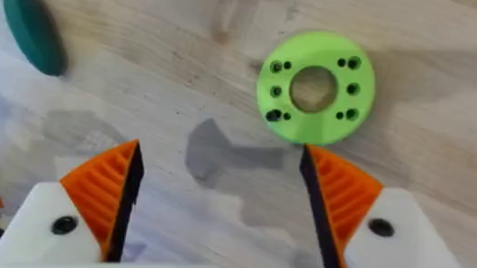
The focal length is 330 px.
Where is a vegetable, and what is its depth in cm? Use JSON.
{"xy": [32, 29], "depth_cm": 30.6}
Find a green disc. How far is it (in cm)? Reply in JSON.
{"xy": [314, 88], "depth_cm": 27.7}
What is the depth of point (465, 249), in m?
0.271
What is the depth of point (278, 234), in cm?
30.4
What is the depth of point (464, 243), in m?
0.270
